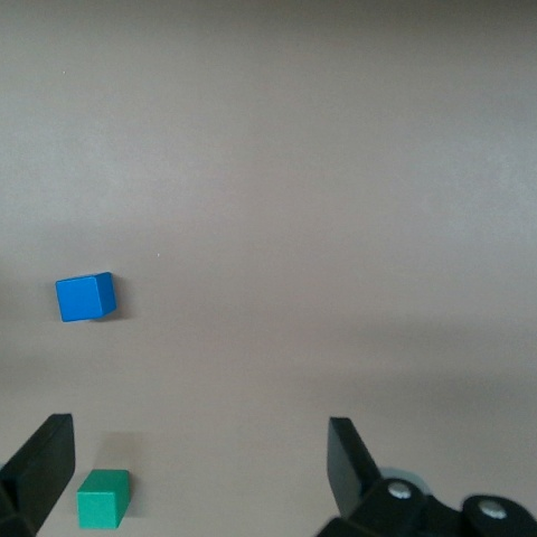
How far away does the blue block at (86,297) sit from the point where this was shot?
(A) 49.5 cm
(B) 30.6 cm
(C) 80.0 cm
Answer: A
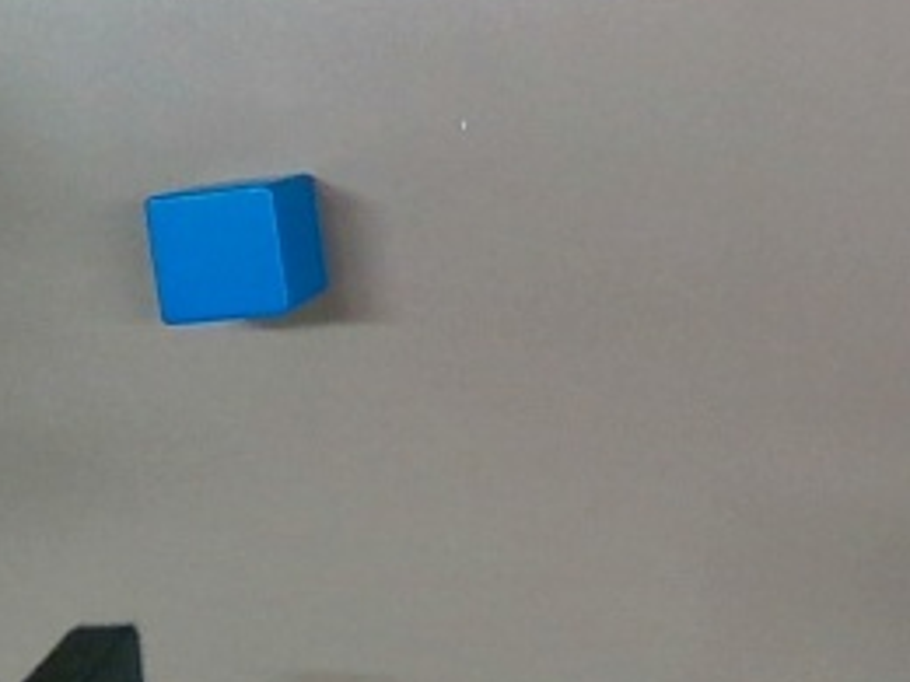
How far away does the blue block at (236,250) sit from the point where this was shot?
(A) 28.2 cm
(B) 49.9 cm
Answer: B
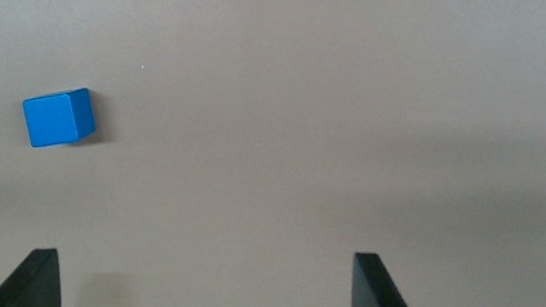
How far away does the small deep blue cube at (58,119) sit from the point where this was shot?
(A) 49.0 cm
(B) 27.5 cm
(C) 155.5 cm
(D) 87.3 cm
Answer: A
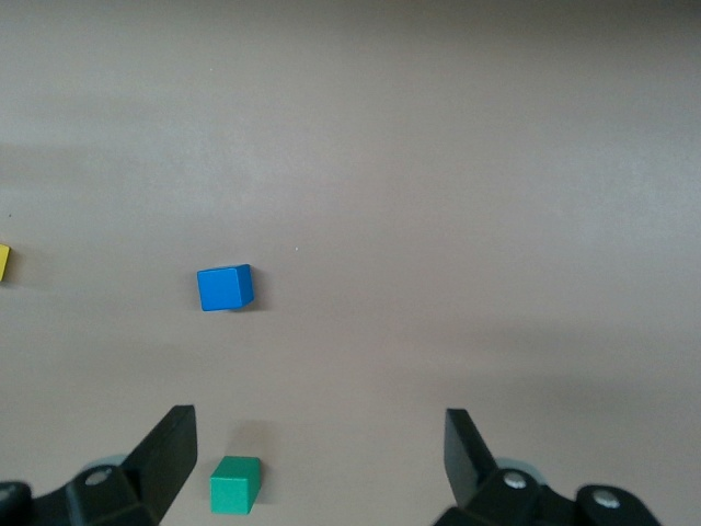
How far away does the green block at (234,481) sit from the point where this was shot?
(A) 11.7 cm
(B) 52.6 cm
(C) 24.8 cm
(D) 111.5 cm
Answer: B
